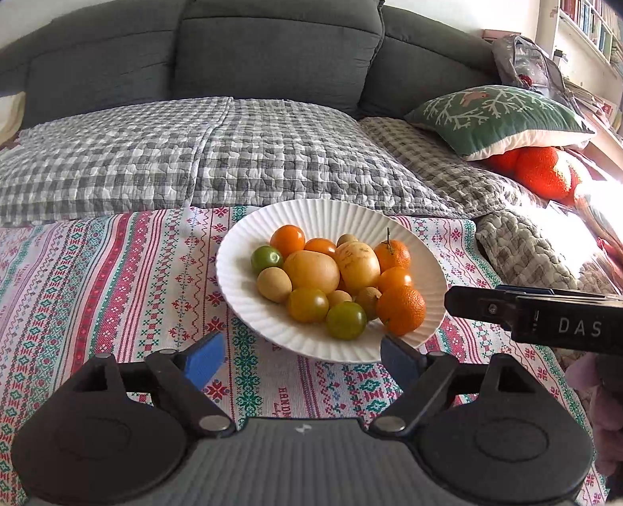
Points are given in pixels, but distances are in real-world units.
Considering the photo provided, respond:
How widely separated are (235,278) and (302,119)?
49.9 centimetres

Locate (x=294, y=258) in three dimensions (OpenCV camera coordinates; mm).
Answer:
(-14, 4, 248)

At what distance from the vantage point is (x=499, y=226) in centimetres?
36.9

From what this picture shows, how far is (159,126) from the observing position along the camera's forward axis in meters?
0.446

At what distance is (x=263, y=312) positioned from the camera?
0.219 m

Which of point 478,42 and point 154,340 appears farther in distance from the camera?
point 478,42

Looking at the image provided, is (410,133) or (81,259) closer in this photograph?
(81,259)

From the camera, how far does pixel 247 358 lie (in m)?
0.219

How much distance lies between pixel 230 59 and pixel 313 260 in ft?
2.381

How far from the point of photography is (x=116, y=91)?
63.2 centimetres

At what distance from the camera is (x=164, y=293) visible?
0.245 metres

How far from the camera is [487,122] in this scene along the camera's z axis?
448 millimetres

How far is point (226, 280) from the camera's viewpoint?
22.9 cm

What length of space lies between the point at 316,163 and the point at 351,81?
0.517 meters

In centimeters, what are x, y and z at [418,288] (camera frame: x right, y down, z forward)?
(10.1, 3.3, 26.7)

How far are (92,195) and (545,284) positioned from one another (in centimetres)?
59.9

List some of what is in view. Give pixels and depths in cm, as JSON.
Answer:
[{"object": "grey sofa", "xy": [272, 56], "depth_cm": 68.0}, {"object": "green cushion", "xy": [499, 115], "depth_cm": 43.6}, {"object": "white ribbed plate", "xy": [240, 291], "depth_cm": 22.9}, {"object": "mandarin", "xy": [401, 310], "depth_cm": 21.3}, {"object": "green tomato", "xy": [346, 321], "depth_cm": 21.0}, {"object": "patterned cloth", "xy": [113, 295], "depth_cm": 23.4}]

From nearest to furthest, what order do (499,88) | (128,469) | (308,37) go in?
(128,469) < (499,88) < (308,37)
